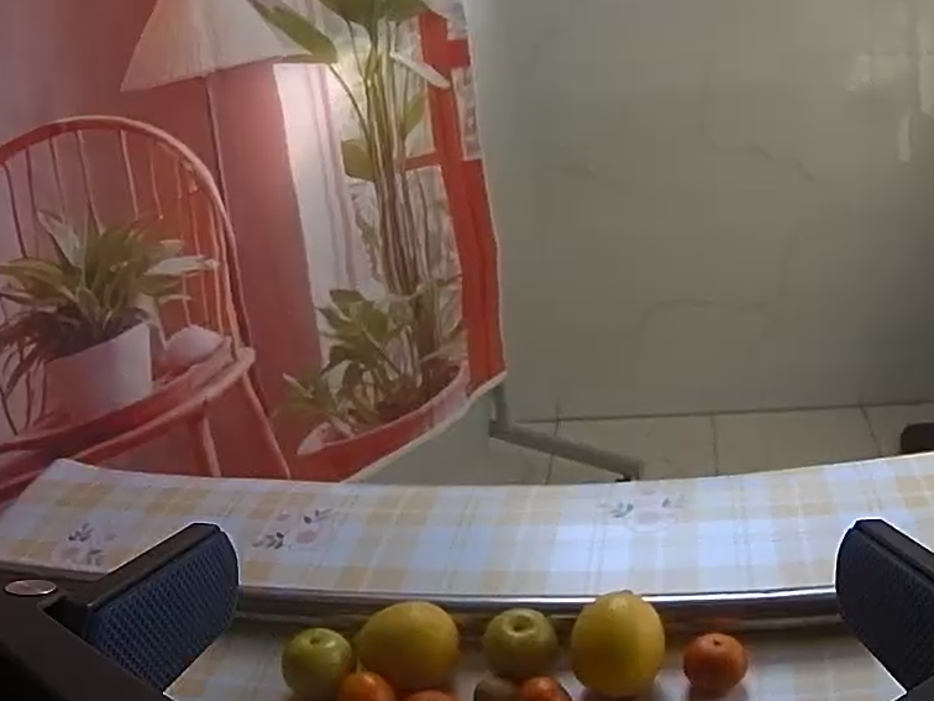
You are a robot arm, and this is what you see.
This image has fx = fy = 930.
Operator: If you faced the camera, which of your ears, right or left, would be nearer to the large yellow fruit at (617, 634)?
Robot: left
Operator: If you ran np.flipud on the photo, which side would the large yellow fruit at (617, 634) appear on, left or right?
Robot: right
